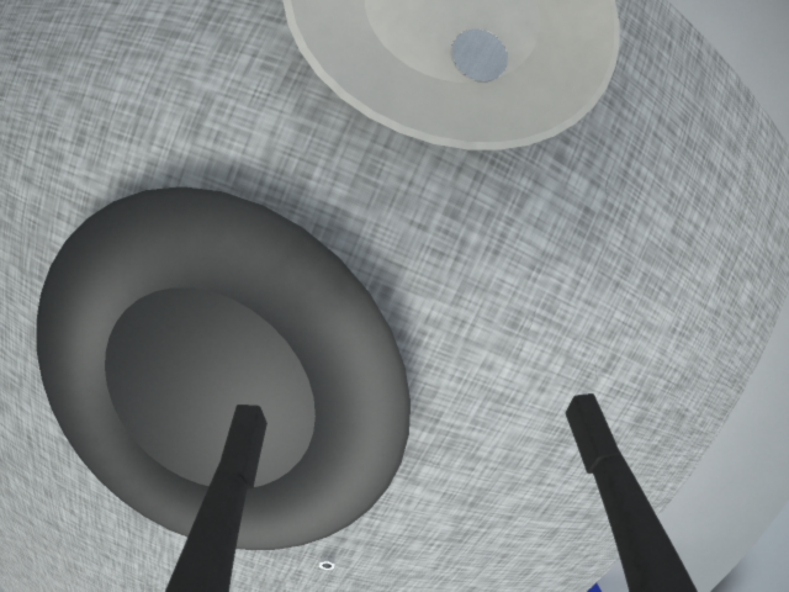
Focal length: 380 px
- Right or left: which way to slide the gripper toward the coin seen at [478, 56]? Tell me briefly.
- Right!
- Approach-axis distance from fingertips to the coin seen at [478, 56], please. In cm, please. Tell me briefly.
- 9.7 centimeters along the approach axis.
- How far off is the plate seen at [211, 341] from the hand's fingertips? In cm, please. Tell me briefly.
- Approximately 10.4 centimeters.
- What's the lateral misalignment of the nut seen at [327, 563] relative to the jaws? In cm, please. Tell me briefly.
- That's 5.2 centimeters left.
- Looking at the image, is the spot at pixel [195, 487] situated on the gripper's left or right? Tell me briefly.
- The answer is left.
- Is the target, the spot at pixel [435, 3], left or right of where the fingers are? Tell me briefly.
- For the spot at pixel [435, 3], it's right.
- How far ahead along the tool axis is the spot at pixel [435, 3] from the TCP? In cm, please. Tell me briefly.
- Looks like 10.7 centimeters.
